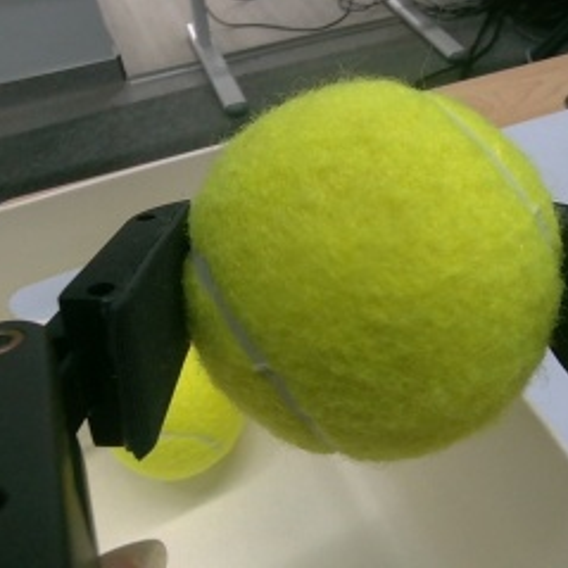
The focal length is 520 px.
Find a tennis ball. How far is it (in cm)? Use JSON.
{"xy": [371, 284], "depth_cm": 7.9}
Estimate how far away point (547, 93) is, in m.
0.521
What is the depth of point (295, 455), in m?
0.267
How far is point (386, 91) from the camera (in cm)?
9.0
